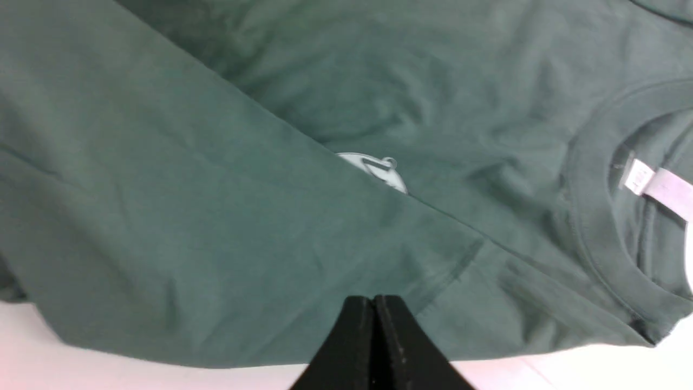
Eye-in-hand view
Prompt: How far from the camera would you say point (x=637, y=137) is? Report lengths in cm. Reply in plain English.
Response: Point (x=637, y=137) sits about 33.9 cm away.

Prompt: From where this photo was taken, how far away is point (x=37, y=99)? Report lengths in cm. Reply in plain English.
Response: Around 32.3 cm.

Prompt: Estimate the real-world distance between point (x=296, y=131) and point (x=674, y=114). Report lengths in cm. Reply in plain English.
Response: It comes to 26.4 cm.

Prompt: Point (x=444, y=160) is how far from the camera? Report lengths in cm. Reply in plain English.
Response: 33.7 cm from the camera.

Prompt: How far apart, point to point, are point (x=637, y=137) and point (x=444, y=160)? Report lengths in cm. Reply in plain English.
Response: The distance is about 13.3 cm.

Prompt: Estimate how far from the lens point (x=674, y=114) is. Report lengths in cm. Reply in plain English.
Response: Close to 34.4 cm.

Prompt: Estimate the distance from the camera to point (x=618, y=280). Report lengths in cm. Reply in plain English.
Response: About 31.8 cm from the camera.

